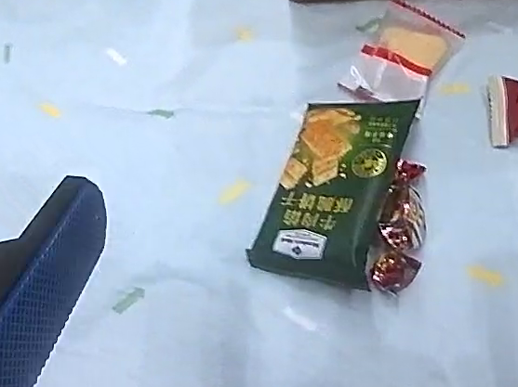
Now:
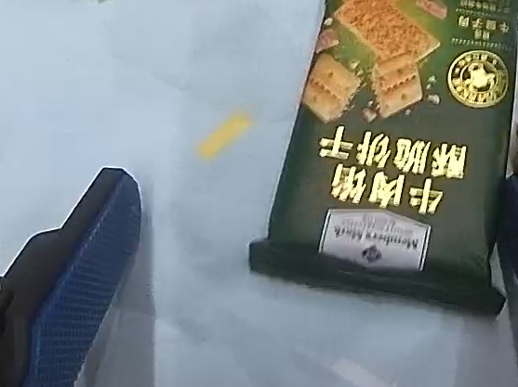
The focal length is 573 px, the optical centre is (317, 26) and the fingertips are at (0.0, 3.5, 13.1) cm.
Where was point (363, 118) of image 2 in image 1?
[305, 187]
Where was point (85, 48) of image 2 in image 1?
[155, 144]
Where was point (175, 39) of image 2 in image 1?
[208, 142]
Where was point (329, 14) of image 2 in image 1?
[299, 136]
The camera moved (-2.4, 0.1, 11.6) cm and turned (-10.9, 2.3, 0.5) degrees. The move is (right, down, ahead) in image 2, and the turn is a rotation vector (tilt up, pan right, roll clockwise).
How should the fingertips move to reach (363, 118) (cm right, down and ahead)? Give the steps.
In image 1: (305, 187)
Lens distortion: small
Without the rotation = (305, 187) rotated by (10.9, -2.3, -0.5) degrees = (284, 74)
Parallax in x = 284 - 363 = -79 px
Pixels from centre = 284 - 317 = -33 px
Depth = (focal length * move right - pixels from centre * move ahead) / parallax = (573 * (-2.4) - (-33) * 11.6) / (-79) = (-1375.2 - (-382.8)) / (-79) = -992.4 / (-79) = 12.6 cm
Right of the camera = (x - centre x) * depth / focal length = (363 - 317) * 12.6 / 573 = 1.0 cm
Down from the camera = (y - centre y) * depth / focal length = (118 - 26) * 12.6 / 573 = 2.0 cm
Offset = (right, down, depth) - fingertips = (1.0, 2.0, 12.6) - (0.0, 3.5, 13.1) = (1.0, -1.5, -0.5) cm
Between the fingers? maybe
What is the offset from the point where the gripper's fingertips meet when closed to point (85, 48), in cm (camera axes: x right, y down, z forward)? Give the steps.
In image 1: (155, 144)
Lens distortion: noticeable, but triangulation still works here
Without the rotation = (155, 144) rotated by (10.9, -2.3, -0.5) degrees = (134, 36)
Parallax in x = 134 - 85 = 49 px
Pixels from centre = 134 - 317 = -183 px
Depth = (focal length * move right - pixels from centre * move ahead) / parallax = (573 * (-2.4) - (-183) * 11.6) / 49 = (-1375.2 - (-2122.8)) / 49 = 747.6 / 49 = 15.3 cm
Right of the camera: about -6.6 cm
Down from the camera: about 0.6 cm
Offset = (right, down, depth) - fingertips = (-6.6, 0.6, 15.3) - (0.0, 3.5, 13.1) = (-6.6, -2.9, 2.2) cm
Between the fingers? no
